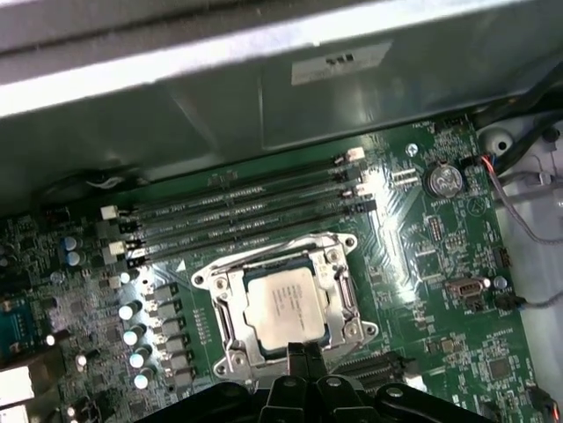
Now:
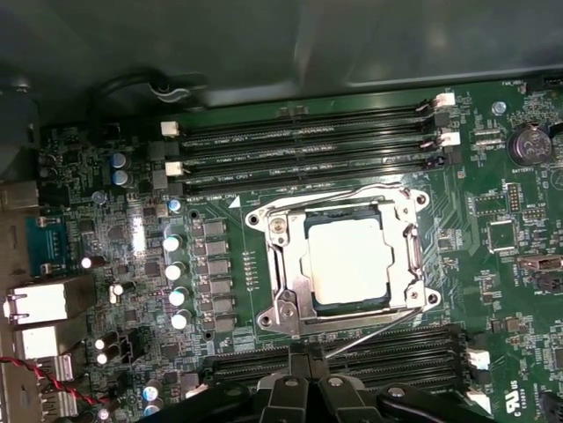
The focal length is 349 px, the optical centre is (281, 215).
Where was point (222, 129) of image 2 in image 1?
[160, 202]
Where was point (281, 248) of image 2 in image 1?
[226, 303]
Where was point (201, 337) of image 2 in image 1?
[165, 391]
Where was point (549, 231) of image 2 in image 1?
[471, 255]
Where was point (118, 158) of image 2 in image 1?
[69, 241]
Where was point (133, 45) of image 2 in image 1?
[55, 163]
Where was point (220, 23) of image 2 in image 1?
[123, 141]
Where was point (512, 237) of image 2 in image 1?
[438, 265]
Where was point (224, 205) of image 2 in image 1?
[171, 270]
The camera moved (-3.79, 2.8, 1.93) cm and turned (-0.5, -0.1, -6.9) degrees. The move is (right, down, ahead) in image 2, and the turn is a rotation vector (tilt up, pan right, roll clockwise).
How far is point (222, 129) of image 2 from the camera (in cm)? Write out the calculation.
Same point in image 1: (160, 202)
Lens distortion: small
With the camera's turn undone = (160, 202) rotated by (0.5, 0.1, 6.9) degrees = (163, 185)
Disparity in x = 163 - 222 = -59 px
Pixels from centre = 163 - 281 = -118 px
Depth = (focal length * move right - pixels from centre * move ahead) / disparity = (349 * (-3.79) - (-118) * 1.93) / (-59) = (-1322.71 - (-227.74)) / (-59) = -1094.97 / (-59) = 18.6 cm
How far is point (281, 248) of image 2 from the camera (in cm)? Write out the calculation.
Same point in image 1: (226, 303)
Lens distortion: small
With the camera's turn undone = (226, 303) rotated by (0.5, 0.1, 6.9) degrees = (217, 293)
Disparity in x = 217 - 281 = -64 px
Pixels from centre = 217 - 281 = -64 px
Depth = (focal length * move right - pixels from centre * move ahead) / disparity = (349 * (-3.79) - (-64) * 1.93) / (-64) = (-1322.71 - (-123.52)) / (-64) = -1199.19 / (-64) = 18.7 cm
